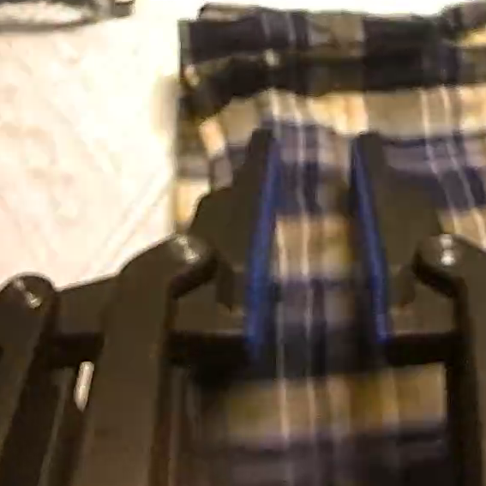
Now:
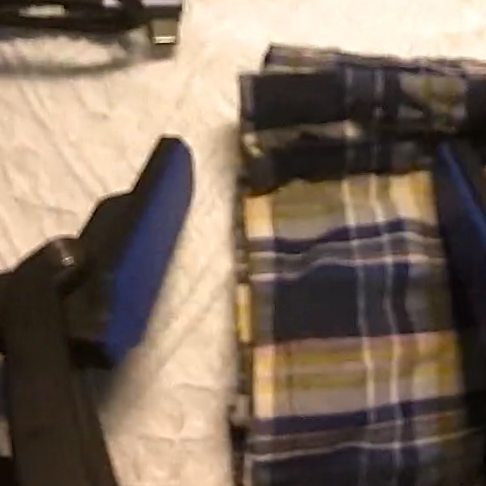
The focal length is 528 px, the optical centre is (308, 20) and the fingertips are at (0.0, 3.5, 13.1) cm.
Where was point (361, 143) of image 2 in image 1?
[280, 69]
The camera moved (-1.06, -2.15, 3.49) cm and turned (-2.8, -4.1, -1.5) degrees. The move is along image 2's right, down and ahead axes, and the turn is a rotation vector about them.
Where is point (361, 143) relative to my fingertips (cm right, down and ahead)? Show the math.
Same point in image 1: (280, 69)
Lens distortion: small
Without the rotation = (280, 69) rotated by (2.8, 4.1, 1.5) degrees = (317, 43)
Disparity in y = 43 − 143 = -100 px
Pixels from centre = 43 − 20 = 23 px
Depth = (focal length × move down − pixels from centre × move ahead) ÷ disparity = (528 × (-2.15) − 23 × 3.49) ÷ (-100) = (-1135.2 − 80.27) ÷ (-100) = -1215.47 ÷ (-100) = 12.2 cm
Right of the camera = (x − centre x) × depth ÷ focal length = (361 − 308) × 12.2 ÷ 528 = 1.2 cm
Down from the camera = (y − centre y) × depth ÷ focal length = (143 − 20) × 12.2 ÷ 528 = 2.8 cm
Offset = (right, down, depth) − fingertips = (1.2, 2.8, 12.2) − (0.0, 3.5, 13.1) = (1.2, -0.7, -0.9) cm
Between the fingers? yes
